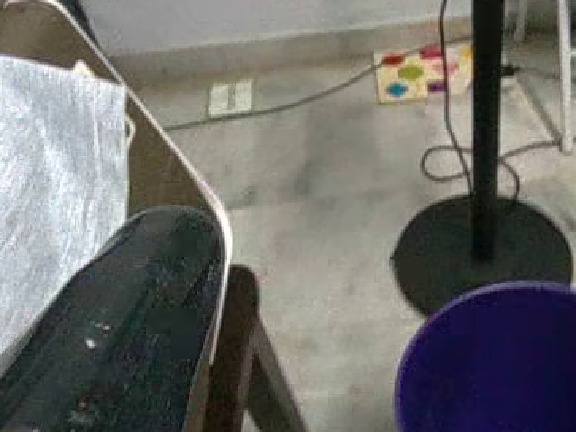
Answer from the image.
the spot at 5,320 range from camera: 212 millimeters
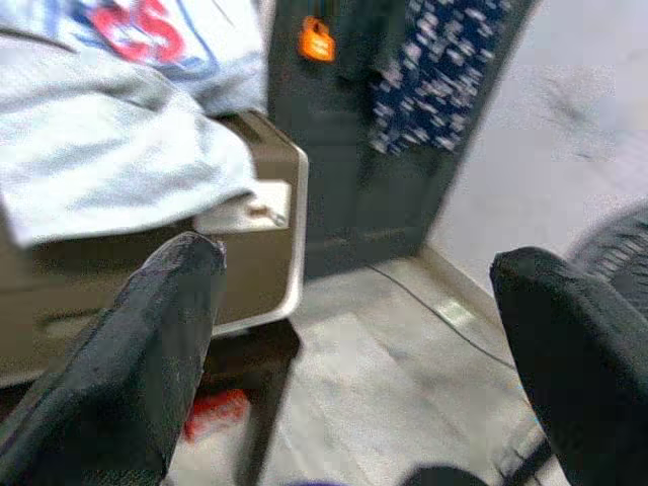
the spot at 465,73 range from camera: 1096 millimeters
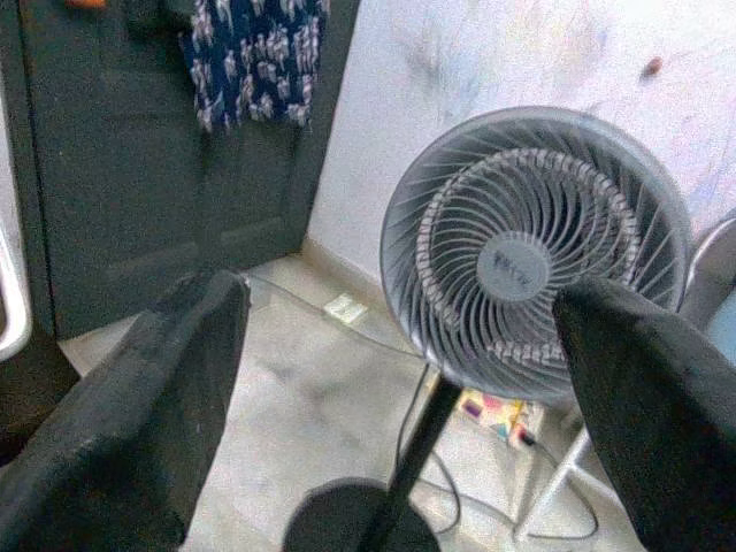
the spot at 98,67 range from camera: 813 millimeters
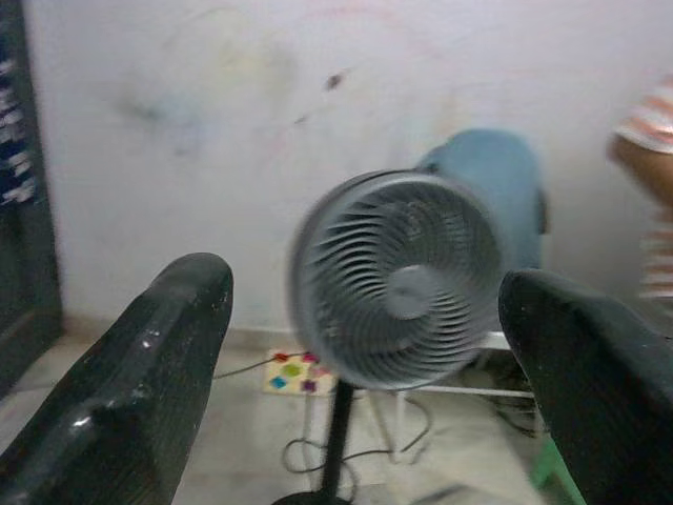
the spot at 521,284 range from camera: 95 millimeters
